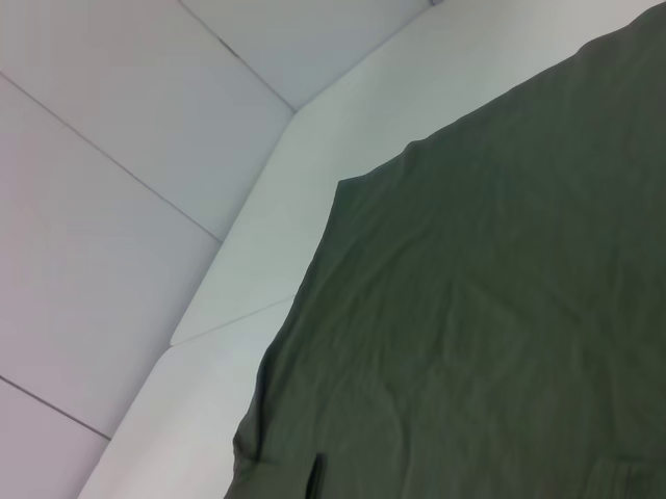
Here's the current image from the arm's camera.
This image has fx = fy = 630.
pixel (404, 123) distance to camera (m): 0.820
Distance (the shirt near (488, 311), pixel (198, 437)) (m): 0.396
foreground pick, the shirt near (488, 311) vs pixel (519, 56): shirt near (488, 311)
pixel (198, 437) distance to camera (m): 0.702
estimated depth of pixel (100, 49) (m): 1.050
